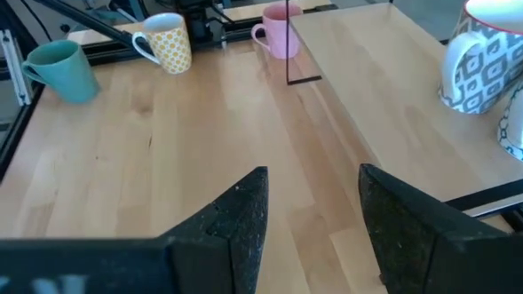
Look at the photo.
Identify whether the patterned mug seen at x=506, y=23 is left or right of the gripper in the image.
Right.

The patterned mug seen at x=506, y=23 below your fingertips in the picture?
No.

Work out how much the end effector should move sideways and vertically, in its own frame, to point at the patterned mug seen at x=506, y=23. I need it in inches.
Right: 8.0 in, up: 2.3 in.

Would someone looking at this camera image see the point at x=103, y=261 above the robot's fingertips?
No.

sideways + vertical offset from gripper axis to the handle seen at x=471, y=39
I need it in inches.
Right: 6.5 in, up: 1.7 in.

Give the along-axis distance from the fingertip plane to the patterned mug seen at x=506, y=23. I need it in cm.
19.9 cm.

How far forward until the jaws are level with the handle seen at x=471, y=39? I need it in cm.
18.7 cm.

